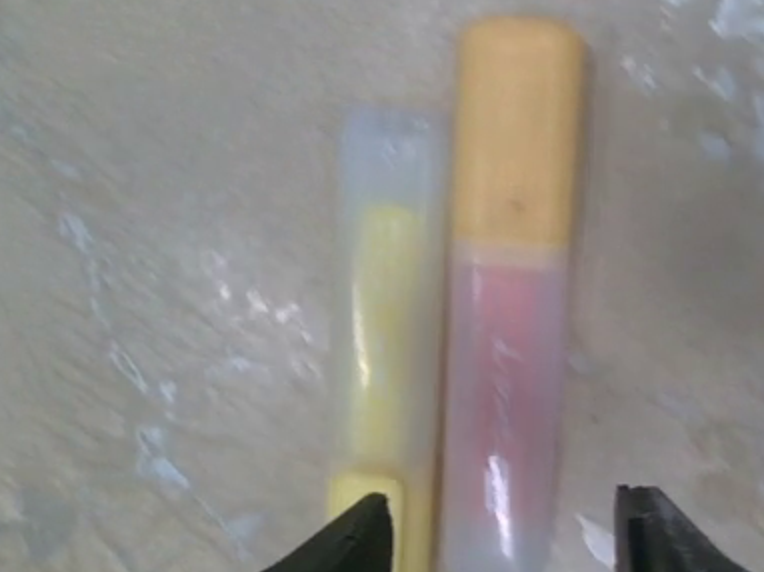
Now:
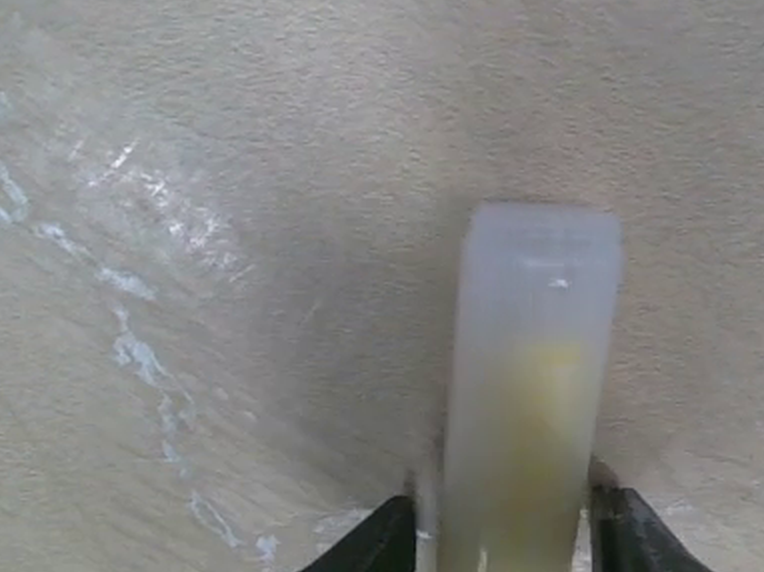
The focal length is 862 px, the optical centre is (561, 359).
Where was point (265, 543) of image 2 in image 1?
[166, 387]
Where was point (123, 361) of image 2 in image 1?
[63, 232]
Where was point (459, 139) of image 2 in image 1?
[294, 56]
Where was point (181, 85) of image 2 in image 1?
[104, 24]
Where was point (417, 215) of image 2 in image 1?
[267, 114]
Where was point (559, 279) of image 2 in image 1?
[362, 151]
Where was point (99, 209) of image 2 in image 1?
[49, 115]
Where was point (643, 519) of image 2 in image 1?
on the gripper
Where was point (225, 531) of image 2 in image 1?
[136, 376]
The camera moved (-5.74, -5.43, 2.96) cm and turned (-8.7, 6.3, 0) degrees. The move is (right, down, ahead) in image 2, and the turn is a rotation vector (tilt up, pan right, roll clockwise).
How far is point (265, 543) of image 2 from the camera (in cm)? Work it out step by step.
In image 1: (166, 387)
Lens distortion: small
Without the rotation = (166, 387) rotated by (8.7, -6.3, 0) degrees = (41, 253)
Parallax in y = 253 - 543 = -290 px
Pixels from centre = 253 - 359 = -106 px
Depth = (focal length · move down - pixels from centre · move ahead) / parallax = (862 · (-5.43) - (-106) · 2.96) / (-290) = (-4680.66 - (-313.76)) / (-290) = -4366.9 / (-290) = 15.1 cm
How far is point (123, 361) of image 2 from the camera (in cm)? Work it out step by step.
In image 1: (63, 232)
Lens distortion: small
Without the rotation = (63, 232) rotated by (8.7, -6.3, 0) degrees = (-95, 79)
Parallax in y = 79 - 361 = -282 px
Pixels from centre = 79 - 359 = -280 px
Depth = (focal length · move down - pixels from centre · move ahead) / parallax = (862 · (-5.43) - (-280) · 2.96) / (-282) = (-4680.66 - (-828.8)) / (-282) = -3851.86 / (-282) = 13.7 cm
